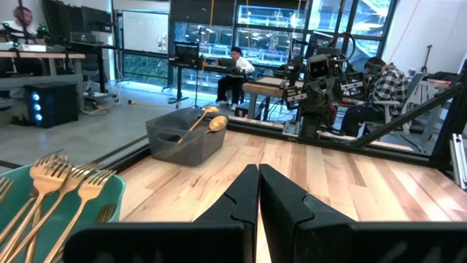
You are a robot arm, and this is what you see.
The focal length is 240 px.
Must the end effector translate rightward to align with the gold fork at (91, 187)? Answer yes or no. No.
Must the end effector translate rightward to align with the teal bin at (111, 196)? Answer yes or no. No.
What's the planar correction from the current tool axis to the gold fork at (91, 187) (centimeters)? Left by 17.9 cm, down by 9.7 cm.
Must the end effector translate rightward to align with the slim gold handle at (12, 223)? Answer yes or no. No.
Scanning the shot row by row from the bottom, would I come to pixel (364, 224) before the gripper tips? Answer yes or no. Yes.
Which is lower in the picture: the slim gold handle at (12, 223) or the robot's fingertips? The slim gold handle at (12, 223).
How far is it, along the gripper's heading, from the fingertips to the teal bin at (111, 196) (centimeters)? 15.5 cm.
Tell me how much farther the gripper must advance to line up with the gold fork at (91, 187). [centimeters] 13.9 cm.
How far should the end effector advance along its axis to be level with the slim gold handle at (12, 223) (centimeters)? 9.9 cm.
